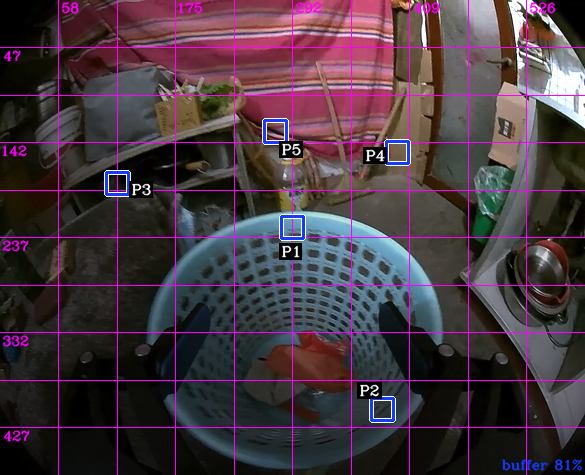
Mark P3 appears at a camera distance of 71.3 centimetres.
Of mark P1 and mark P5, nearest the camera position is mark P1.
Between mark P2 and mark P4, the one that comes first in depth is mark P2.
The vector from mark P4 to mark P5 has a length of 85.2 centimetres.
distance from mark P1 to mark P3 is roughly 89.3 centimetres
